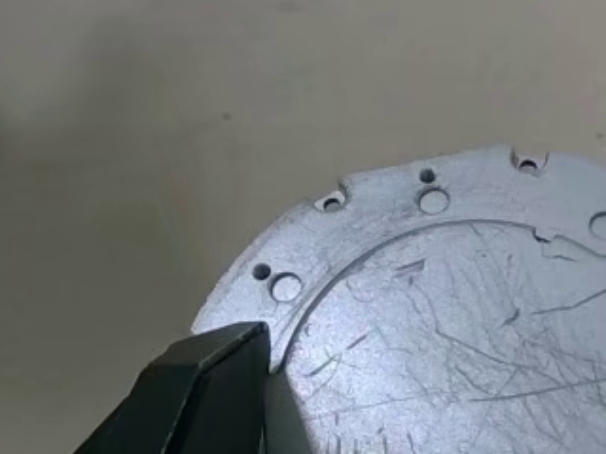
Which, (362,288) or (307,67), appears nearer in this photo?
(362,288)

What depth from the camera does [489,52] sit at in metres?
0.162

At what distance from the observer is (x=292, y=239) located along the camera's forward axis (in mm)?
112

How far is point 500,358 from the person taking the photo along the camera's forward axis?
97 mm

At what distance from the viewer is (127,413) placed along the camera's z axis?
0.236 ft

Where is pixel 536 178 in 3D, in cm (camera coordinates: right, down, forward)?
(3.5, -0.7, 10.8)

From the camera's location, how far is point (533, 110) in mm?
154

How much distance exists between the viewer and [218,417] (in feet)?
0.263

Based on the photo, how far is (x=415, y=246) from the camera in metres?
0.107

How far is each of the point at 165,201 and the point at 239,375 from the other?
0.072 meters

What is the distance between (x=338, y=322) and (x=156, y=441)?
4.1 centimetres

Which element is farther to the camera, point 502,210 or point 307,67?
point 307,67

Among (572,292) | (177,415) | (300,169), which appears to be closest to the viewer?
(177,415)

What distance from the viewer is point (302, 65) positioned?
168mm

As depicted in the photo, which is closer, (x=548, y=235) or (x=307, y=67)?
(x=548, y=235)

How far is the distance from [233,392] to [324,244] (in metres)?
0.030

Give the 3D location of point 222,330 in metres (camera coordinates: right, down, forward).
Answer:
(-0.010, 0.014, 0.098)

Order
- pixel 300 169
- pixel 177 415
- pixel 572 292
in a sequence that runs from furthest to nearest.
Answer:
1. pixel 300 169
2. pixel 572 292
3. pixel 177 415

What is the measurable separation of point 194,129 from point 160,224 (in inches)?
0.92

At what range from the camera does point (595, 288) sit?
0.099 metres

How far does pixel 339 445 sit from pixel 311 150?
7.5cm

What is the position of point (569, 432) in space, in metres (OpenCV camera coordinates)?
(0.034, 0.026, 0.091)

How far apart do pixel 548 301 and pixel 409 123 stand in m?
0.066
